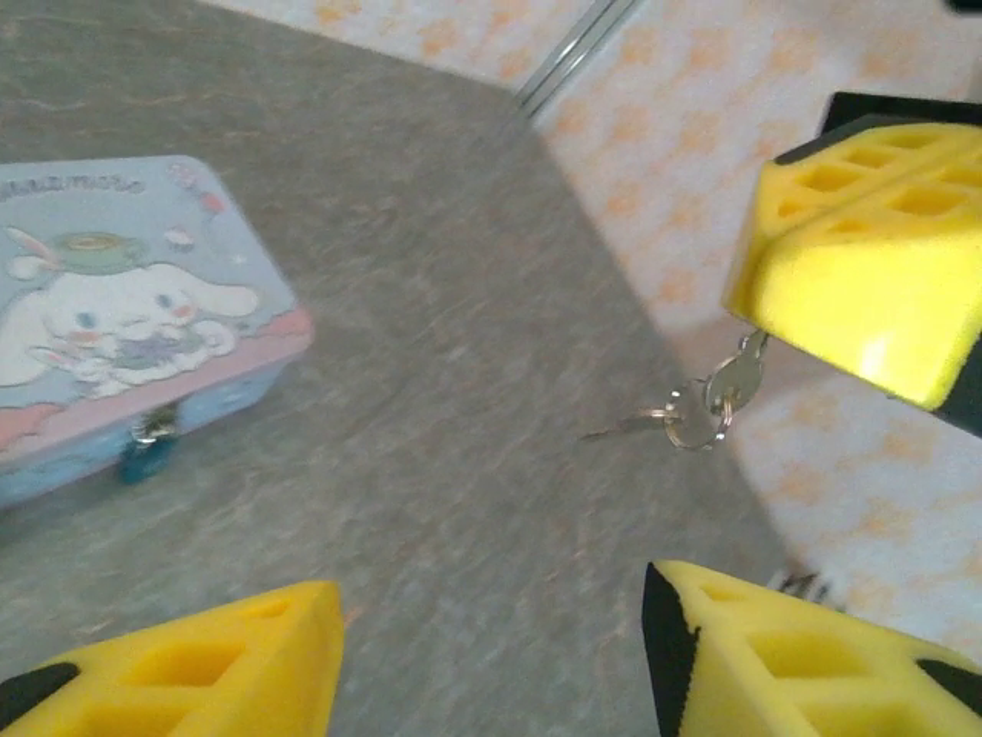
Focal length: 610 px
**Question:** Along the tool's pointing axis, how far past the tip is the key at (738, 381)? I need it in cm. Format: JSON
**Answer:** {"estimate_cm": 3.7}

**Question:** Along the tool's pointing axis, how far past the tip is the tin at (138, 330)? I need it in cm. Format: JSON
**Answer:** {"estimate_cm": 17.6}

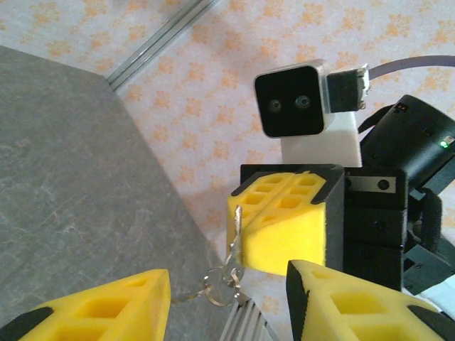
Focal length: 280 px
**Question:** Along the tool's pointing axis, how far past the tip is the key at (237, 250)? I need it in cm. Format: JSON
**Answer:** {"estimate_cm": 1.6}

